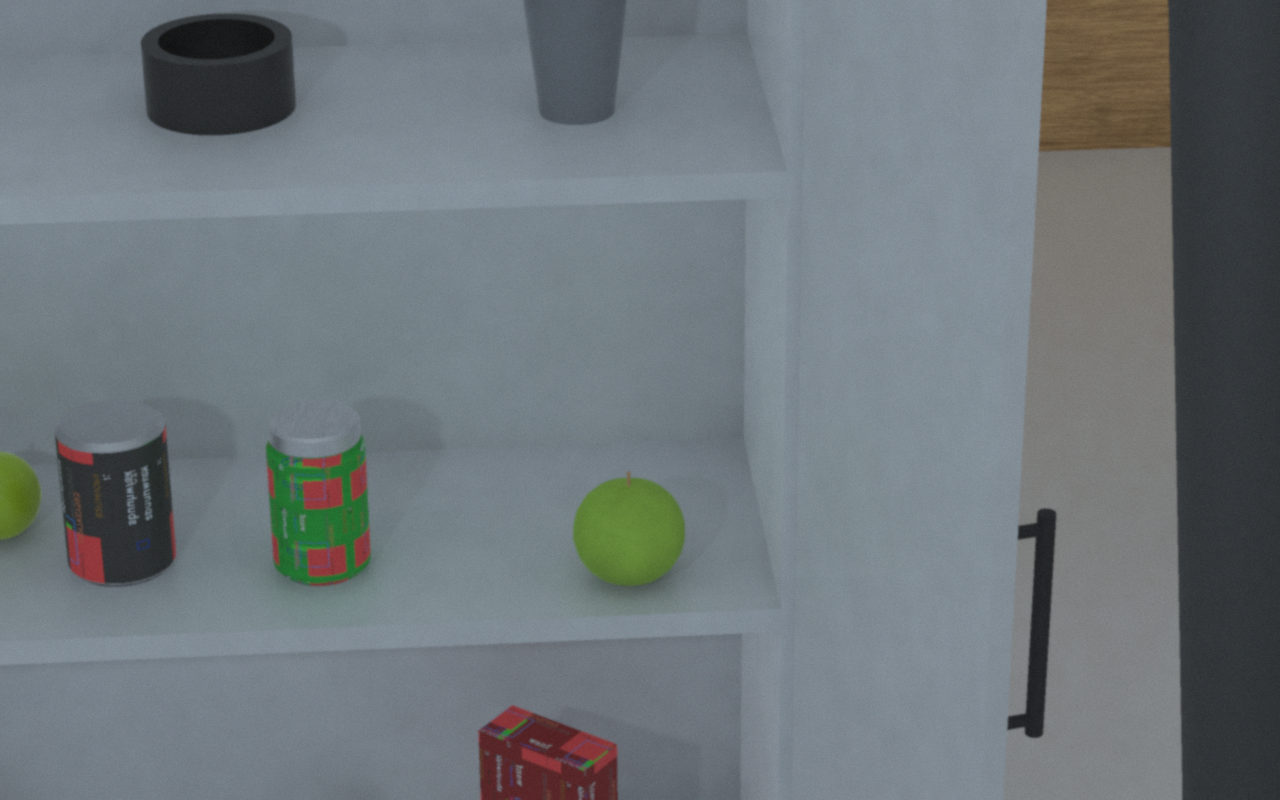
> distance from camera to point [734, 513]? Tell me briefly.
It's 2.23 m away.
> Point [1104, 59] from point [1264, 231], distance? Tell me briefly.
About 3.24 m apart.
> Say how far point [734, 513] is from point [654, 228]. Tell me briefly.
I'd say 0.21 m.
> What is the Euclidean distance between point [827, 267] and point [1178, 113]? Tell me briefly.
I get 1.47 m.
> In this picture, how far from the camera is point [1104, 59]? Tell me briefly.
Approximately 3.66 m.
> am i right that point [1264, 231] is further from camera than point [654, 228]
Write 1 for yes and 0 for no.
0
